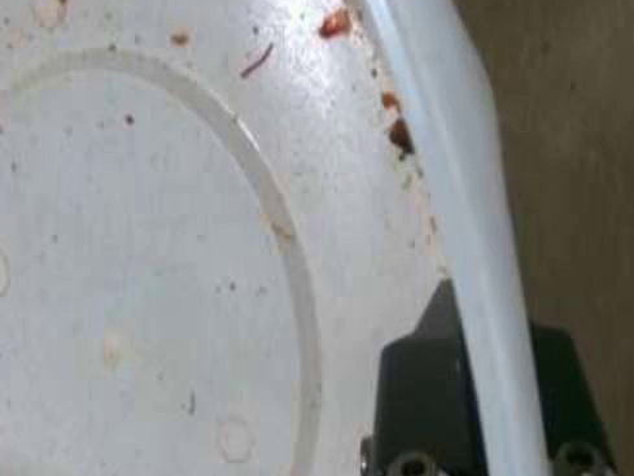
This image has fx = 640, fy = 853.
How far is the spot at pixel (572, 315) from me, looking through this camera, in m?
Depth: 0.751 meters.
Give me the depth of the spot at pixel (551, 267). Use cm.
Close to 75.4 centimeters.
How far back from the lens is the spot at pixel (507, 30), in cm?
That's 71.6 centimeters.
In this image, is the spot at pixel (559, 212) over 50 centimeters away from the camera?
yes
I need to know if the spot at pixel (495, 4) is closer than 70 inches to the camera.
yes
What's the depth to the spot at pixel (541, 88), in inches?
The spot at pixel (541, 88) sits about 28.1 inches away.
